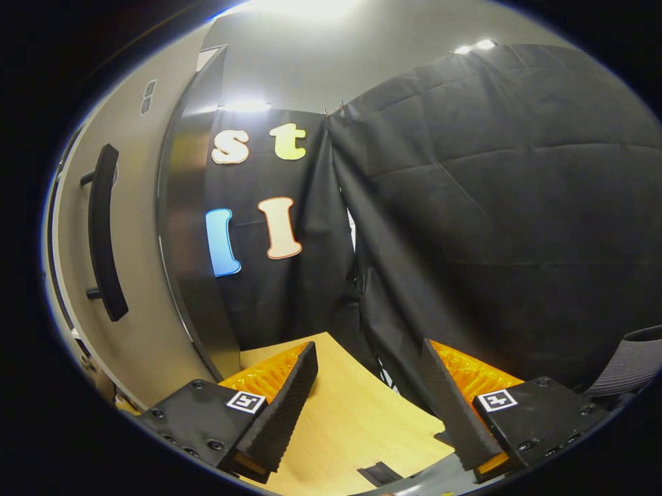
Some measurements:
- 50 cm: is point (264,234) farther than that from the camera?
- Yes.
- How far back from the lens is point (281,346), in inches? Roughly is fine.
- About 33 in.
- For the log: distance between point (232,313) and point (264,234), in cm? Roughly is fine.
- About 41 cm.
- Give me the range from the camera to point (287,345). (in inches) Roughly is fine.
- About 33 in.
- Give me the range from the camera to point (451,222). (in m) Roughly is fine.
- About 0.58 m.
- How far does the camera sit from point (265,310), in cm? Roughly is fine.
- About 92 cm.
